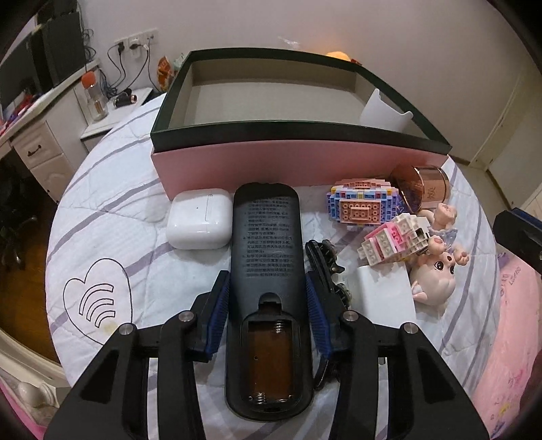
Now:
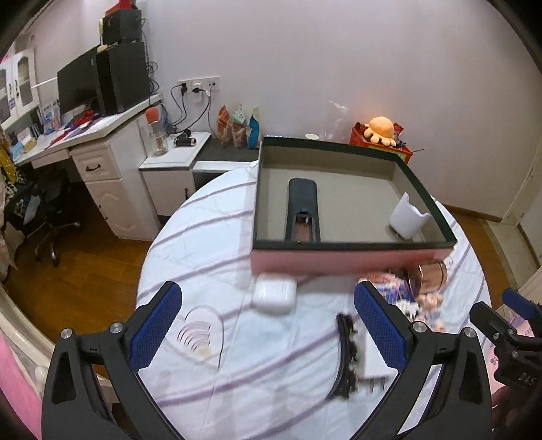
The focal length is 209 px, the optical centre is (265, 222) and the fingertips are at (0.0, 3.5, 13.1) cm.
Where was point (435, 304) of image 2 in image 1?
[452, 218]
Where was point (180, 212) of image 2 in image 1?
[94, 150]
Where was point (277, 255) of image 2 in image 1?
[197, 155]
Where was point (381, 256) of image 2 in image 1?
[355, 152]
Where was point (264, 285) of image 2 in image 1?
[180, 208]
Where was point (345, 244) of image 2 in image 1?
[297, 126]
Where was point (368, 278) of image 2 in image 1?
[345, 185]
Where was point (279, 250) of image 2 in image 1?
[199, 147]
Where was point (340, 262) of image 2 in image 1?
[297, 162]
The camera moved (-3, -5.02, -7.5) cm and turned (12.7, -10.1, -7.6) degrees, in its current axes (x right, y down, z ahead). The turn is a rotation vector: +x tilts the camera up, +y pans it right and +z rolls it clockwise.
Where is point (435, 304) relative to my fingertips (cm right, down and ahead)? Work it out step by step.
In image 1: (452, 218)
Lens distortion: too large to triangulate
Estimated depth ≈ 15.4 cm
Right of the camera ≈ 18.0 cm
Down from the camera ≈ 8.7 cm
Offset = (right, down, depth) - fingertips = (18.0, 8.7, 15.4) - (0.0, 3.5, 13.1) = (18.0, 5.2, 2.3) cm
Between the fingers? no
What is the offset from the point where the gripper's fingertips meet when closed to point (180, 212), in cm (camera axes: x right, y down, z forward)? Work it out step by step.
In image 1: (94, 150)
Lens distortion: too large to triangulate
Estimated depth ≈ 29.8 cm
Right of the camera ≈ -12.9 cm
Down from the camera ≈ -1.6 cm
Offset = (right, down, depth) - fingertips = (-12.9, -1.6, 29.8) - (0.0, 3.5, 13.1) = (-12.9, -5.1, 16.7) cm
Between the fingers? no
